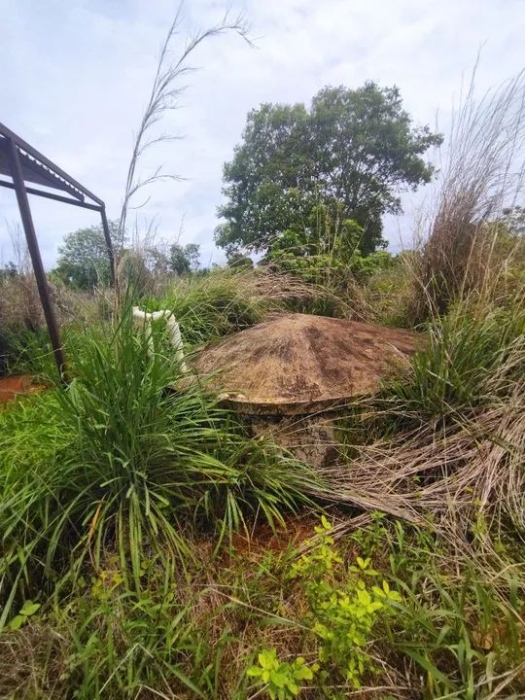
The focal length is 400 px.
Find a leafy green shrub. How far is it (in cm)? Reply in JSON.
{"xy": [332, 618], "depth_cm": 144.1}
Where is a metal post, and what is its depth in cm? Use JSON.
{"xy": [37, 259], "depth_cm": 344.5}
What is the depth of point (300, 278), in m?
4.682
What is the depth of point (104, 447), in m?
1.967
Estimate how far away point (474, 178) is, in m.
3.428
